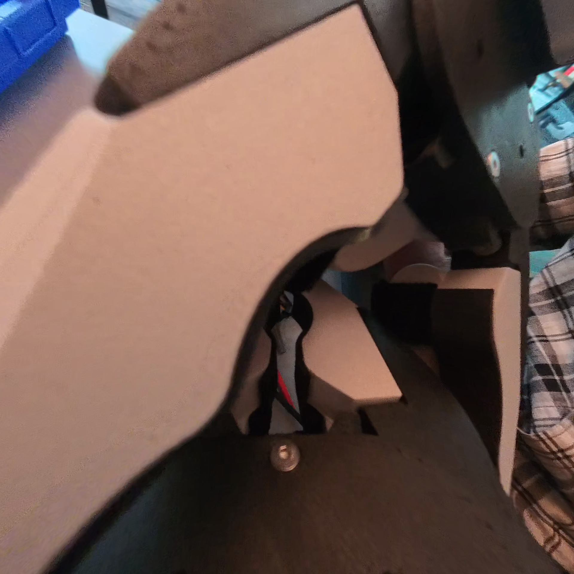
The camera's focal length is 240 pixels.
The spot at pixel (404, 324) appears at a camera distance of 4 inches.
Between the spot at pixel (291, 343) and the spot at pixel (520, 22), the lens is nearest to the spot at pixel (520, 22).
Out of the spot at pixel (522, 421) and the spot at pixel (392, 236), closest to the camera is the spot at pixel (392, 236).
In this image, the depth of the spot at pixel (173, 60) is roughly 1 inch.
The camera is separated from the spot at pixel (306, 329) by 4 inches.
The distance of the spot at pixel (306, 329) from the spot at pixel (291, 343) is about 5 inches.
